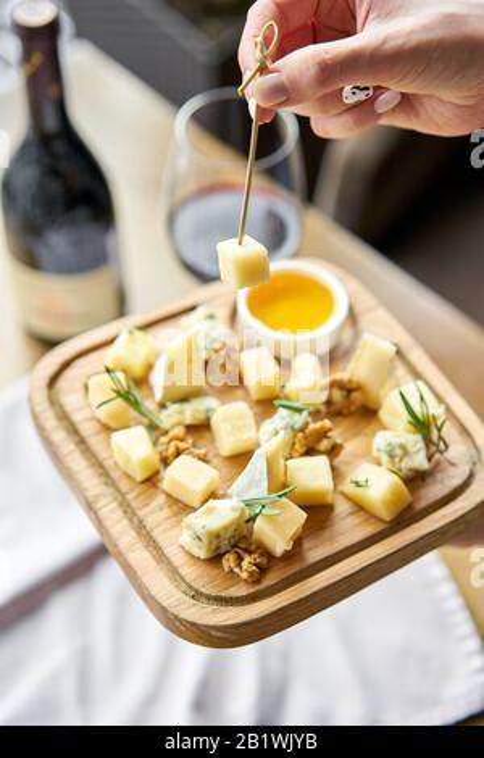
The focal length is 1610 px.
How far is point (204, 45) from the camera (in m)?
1.45
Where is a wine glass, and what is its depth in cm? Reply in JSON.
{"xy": [225, 178], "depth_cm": 107.2}
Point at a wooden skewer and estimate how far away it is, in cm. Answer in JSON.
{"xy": [254, 133], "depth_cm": 73.0}
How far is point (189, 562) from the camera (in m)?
0.85
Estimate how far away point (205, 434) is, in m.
0.91
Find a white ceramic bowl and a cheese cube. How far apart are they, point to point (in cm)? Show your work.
White ceramic bowl: pixel (305, 337), depth ≈ 93.7 cm
Cheese cube: pixel (373, 368), depth ≈ 90.9 cm
Gap across the image ≈ 4.1 cm
Depth gap = 93.7 − 90.9 = 2.8 cm
Total distance = √(gap across the image² + depth gap²) = √(4.1² + 2.8²) = 5.0 cm
